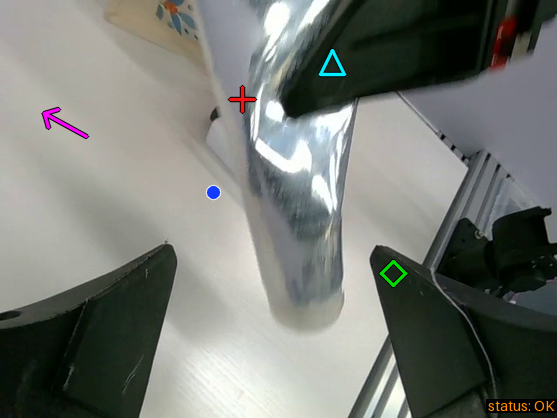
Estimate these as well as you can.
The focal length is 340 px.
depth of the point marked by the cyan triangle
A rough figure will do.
0.14m.

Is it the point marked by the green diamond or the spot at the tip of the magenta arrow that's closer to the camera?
The point marked by the green diamond.

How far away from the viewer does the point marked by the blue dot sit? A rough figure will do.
0.39m.

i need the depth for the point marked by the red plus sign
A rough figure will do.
0.14m.

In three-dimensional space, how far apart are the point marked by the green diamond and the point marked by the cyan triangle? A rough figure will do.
0.09m.

